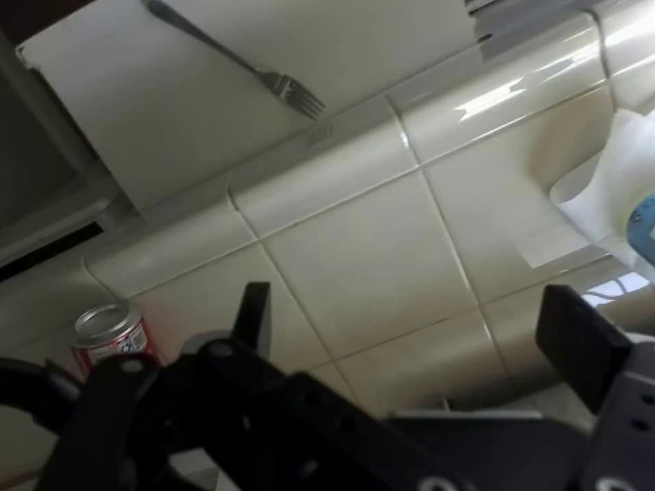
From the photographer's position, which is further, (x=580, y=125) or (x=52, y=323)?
(x=52, y=323)

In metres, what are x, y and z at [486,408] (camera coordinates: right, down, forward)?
(0.169, 0.174, 0.540)

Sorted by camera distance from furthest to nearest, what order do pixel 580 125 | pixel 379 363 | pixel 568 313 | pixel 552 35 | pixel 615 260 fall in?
1. pixel 379 363
2. pixel 615 260
3. pixel 580 125
4. pixel 552 35
5. pixel 568 313

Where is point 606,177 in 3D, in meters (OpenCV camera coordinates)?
(0.216, -0.053, 0.397)

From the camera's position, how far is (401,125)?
39.5cm

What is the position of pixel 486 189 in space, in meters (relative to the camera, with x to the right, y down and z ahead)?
(0.132, -0.047, 0.424)

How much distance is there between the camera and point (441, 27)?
1.488ft

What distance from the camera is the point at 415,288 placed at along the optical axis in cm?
47.0

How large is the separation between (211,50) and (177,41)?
0.031 metres

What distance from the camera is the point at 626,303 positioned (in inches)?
18.79

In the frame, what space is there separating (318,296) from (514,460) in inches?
15.32

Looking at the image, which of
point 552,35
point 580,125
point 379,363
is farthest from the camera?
point 379,363

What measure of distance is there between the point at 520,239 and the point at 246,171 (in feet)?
0.822

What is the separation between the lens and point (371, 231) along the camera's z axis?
0.442 meters

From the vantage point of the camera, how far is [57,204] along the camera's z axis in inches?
24.32

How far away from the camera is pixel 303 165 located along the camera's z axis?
1.347 ft

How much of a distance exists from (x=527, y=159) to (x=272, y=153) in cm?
22.5

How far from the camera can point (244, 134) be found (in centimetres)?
49.0

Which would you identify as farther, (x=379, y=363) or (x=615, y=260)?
(x=379, y=363)

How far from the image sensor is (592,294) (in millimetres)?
473

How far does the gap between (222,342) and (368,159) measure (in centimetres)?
31.3

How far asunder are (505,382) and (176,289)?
345 mm

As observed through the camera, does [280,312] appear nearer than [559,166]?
No
